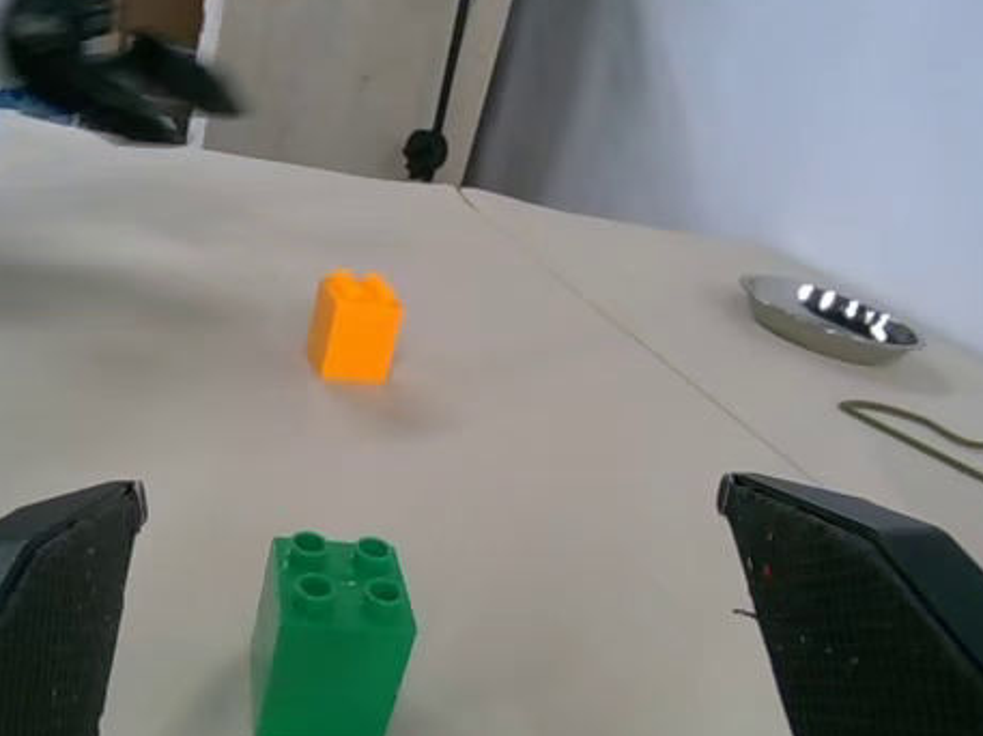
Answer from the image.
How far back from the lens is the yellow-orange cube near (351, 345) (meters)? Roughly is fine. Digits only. 0.37
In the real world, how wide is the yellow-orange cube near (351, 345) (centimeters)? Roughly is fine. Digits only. 4
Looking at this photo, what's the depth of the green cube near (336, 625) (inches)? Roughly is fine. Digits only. 7
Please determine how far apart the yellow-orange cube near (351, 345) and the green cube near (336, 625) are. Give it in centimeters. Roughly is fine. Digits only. 20
